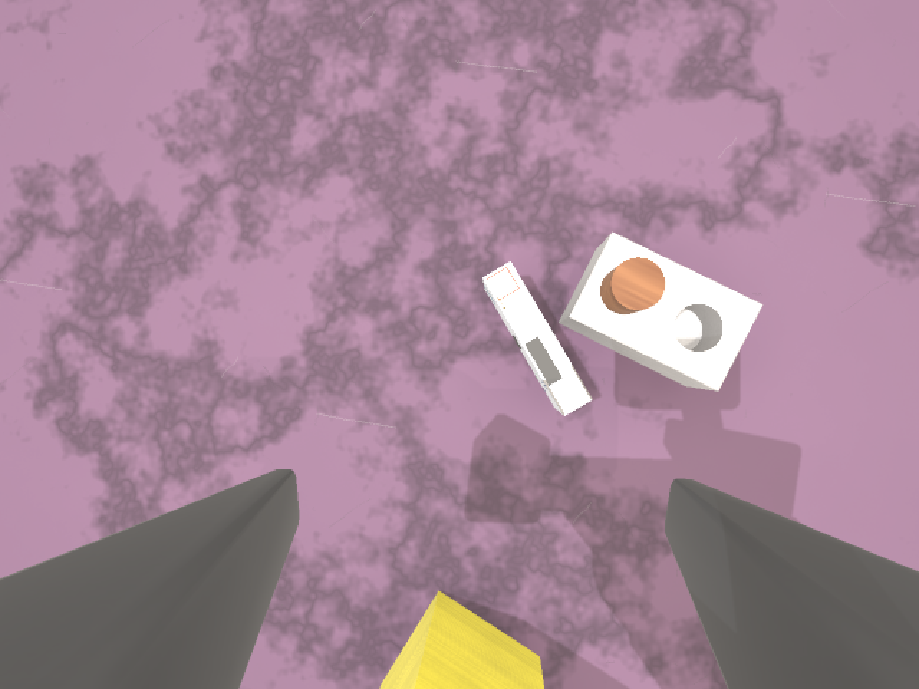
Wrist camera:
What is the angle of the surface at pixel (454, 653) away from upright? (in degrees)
0°
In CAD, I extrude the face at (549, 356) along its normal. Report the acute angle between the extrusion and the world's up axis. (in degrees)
0°
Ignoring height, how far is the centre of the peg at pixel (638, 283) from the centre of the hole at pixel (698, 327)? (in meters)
0.031m
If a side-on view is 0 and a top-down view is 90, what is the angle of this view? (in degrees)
86°
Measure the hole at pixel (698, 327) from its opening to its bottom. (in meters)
0.021m
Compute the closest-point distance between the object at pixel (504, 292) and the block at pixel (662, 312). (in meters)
0.009m
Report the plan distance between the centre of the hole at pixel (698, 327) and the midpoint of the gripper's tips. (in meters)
0.089m
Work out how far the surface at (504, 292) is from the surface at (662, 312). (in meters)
0.061m
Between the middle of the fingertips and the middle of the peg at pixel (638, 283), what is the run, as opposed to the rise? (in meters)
0.074m
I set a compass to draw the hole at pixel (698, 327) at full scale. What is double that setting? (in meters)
0.019m
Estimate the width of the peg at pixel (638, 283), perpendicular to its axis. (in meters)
0.019m
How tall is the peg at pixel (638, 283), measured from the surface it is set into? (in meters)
0.021m
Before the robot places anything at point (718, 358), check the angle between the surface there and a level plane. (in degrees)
0°
